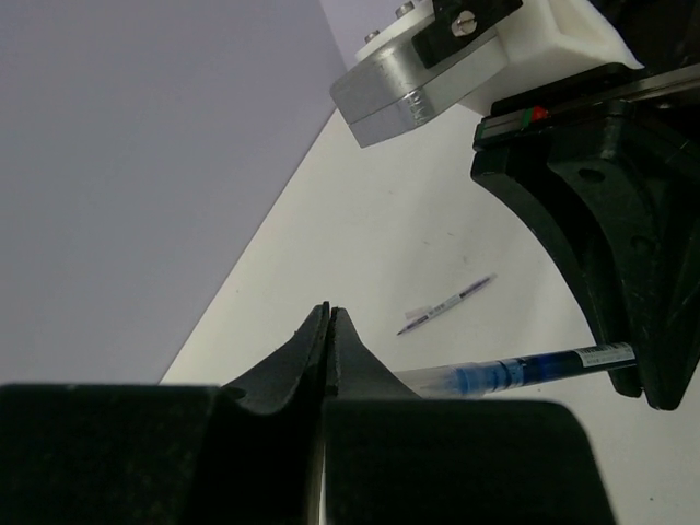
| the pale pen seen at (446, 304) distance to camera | 21.8 inches. |
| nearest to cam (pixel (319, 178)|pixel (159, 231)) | Pixel (159, 231). |
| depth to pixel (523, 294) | 20.7 inches. |
